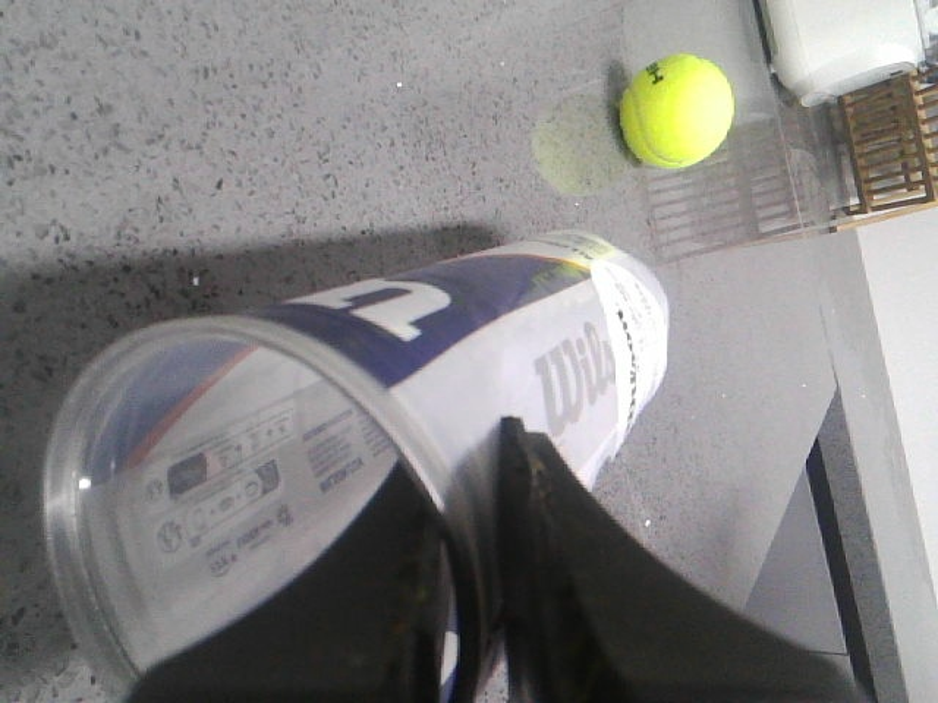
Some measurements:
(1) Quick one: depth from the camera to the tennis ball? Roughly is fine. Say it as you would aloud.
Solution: forty centimetres
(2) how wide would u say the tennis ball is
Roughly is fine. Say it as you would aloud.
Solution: six centimetres
